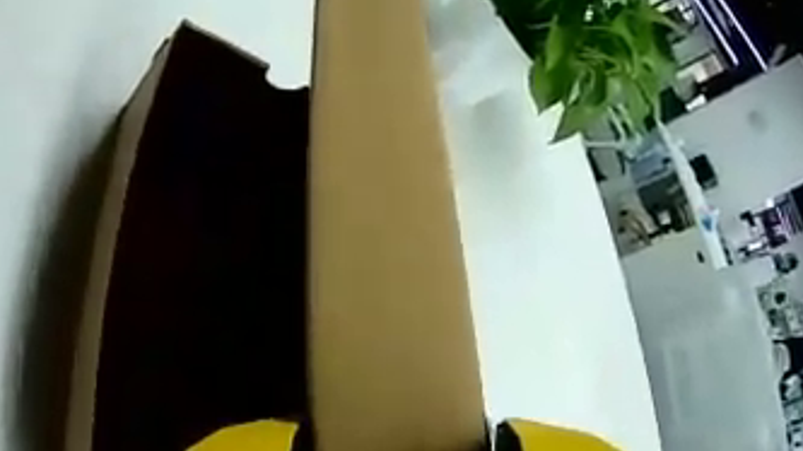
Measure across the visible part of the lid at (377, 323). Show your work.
Physical size ~ 3.9 cm
Edges: (307, 330), (473, 314)
Apparent size = sqrt((473 - 307)**2 + (330 - 314)**2) = 167 px
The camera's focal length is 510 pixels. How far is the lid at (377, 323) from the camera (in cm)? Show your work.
Distance = focal length * physical size / apparent size = 510 * 3.9 / 167 = 11.9 cm
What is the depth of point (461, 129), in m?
0.665
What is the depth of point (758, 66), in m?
3.988
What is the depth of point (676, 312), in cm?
88.5
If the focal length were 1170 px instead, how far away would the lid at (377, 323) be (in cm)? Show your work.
Distance = focal length * physical size / apparent size = 1170 * 3.9 / 167 = 27.3 cm
